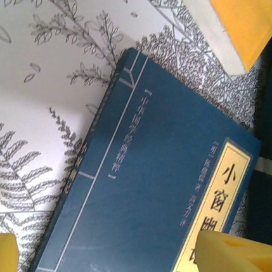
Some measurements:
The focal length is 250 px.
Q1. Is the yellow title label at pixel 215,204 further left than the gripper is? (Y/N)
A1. N

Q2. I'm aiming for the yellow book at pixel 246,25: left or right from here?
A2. My answer: right.

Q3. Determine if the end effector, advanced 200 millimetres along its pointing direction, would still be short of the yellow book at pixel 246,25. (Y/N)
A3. N

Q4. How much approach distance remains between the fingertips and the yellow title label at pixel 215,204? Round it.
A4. 6 centimetres in the pointing direction.

